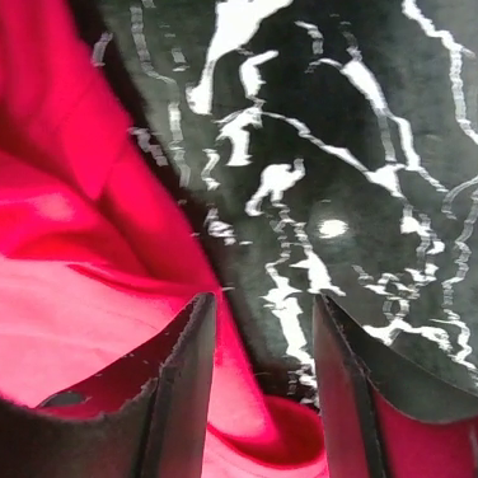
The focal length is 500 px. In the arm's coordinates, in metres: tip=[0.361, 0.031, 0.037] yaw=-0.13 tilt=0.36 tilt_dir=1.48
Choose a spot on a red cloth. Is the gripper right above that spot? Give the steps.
Red cloth: at (24, 249)
Where the gripper would land: (264, 258)
Gap right in the image: about -0.065 m
Gap up in the image: about 0.022 m
Image right, in the arm's axes = (cos(yaw), sin(yaw)) = (cos(-0.13), sin(-0.13)) = (0.992, -0.130)
Image up, in the arm's axes = (-sin(yaw), cos(yaw)) = (0.130, 0.992)
Move = gap right * image right + gap up * image up = -0.065 * (0.992, -0.130) + 0.022 * (0.130, 0.992) = (-0.062, 0.030) m
Target = tip + move = (0.361, 0.031) + (-0.062, 0.030) = (0.299, 0.061) m
Length of the move = sqrt((-0.062)^2 + 0.030^2) = 0.069 m
Lined up (within 0.02 m)? 0.069 >= 0.02, so no
